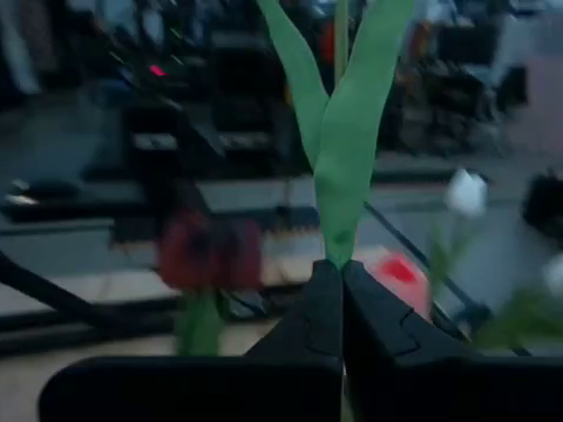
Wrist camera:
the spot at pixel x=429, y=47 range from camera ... 169.0 inches
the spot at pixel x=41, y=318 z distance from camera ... 23.1 inches
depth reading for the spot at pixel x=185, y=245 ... 8.1 inches
